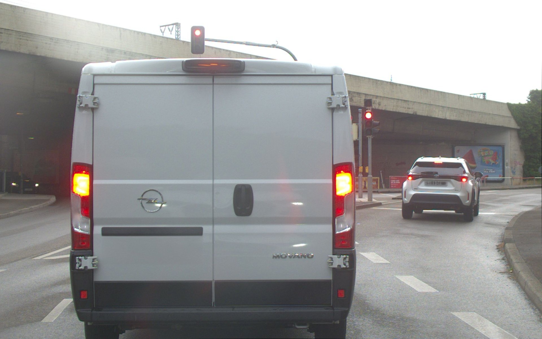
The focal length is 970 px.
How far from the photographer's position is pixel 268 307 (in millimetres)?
6708

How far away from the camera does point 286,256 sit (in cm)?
678

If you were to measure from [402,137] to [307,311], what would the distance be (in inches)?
2596

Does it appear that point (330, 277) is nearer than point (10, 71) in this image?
Yes

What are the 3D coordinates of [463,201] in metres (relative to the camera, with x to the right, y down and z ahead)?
(4.70, 0.84, 23.33)

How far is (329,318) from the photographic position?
6.65 meters

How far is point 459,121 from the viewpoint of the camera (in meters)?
67.5

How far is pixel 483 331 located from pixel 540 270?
3.98 metres

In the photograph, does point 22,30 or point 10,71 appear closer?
point 22,30

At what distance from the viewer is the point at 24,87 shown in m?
40.5

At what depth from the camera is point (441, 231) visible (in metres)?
20.1

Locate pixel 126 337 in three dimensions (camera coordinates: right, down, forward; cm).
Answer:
(-108, 129, 732)

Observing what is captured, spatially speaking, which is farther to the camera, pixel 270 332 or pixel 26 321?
pixel 26 321

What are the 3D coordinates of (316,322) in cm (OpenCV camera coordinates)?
(33, 107, 669)

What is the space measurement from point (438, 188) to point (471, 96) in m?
43.0

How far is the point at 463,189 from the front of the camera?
23.4 m

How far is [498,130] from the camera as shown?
236ft

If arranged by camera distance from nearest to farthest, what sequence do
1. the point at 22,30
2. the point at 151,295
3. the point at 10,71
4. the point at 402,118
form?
the point at 151,295 < the point at 22,30 < the point at 10,71 < the point at 402,118

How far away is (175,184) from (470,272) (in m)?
7.52

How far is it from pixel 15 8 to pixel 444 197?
2008 centimetres

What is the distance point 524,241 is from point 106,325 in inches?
445

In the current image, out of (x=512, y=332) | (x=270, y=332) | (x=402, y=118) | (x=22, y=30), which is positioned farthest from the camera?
(x=402, y=118)

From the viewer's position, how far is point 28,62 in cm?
3951
